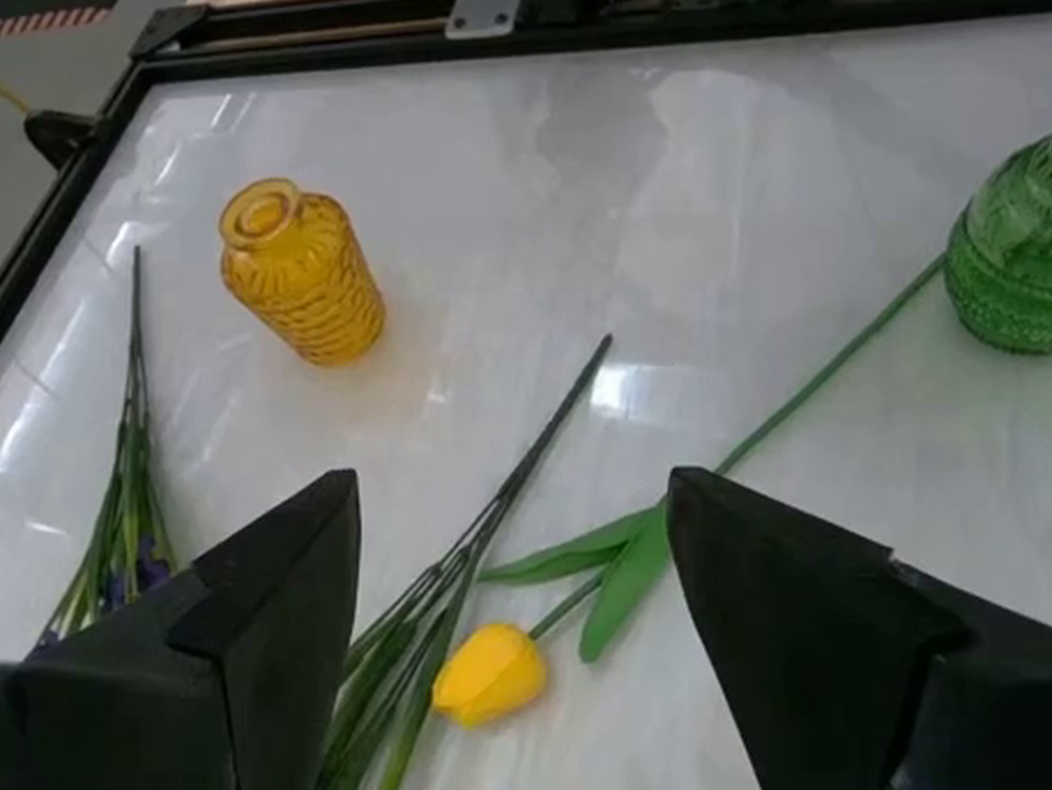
Q: Exceeds 3 cm in width: the yellow tulip located at (493, 673)? Return a boolean.
A: True
Q: Estimate the distance between the camera and the yellow tulip located at (493, 673).
A: 29.8 cm.
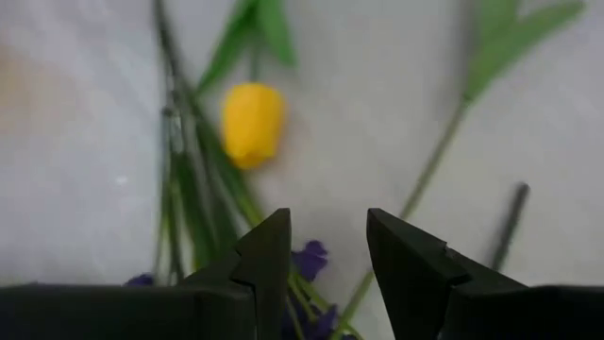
Q: Estimate the distance between the camera and the yellow tulip located at (255, 104).
A: 16.2 cm.
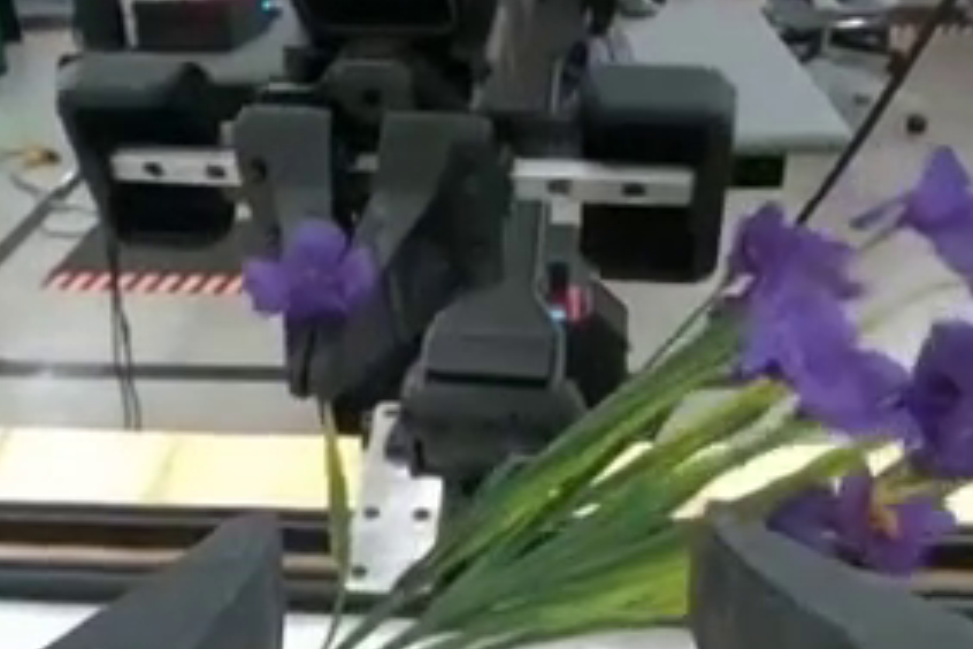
Q: Estimate the distance between the camera and the purple sprig located at (305, 288).
A: 27.2 cm.
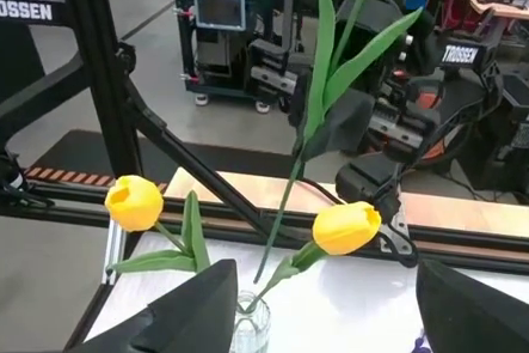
Q: Estimate the distance between the camera and the yellow tulip located at (133, 198).
A: 23.8 cm.
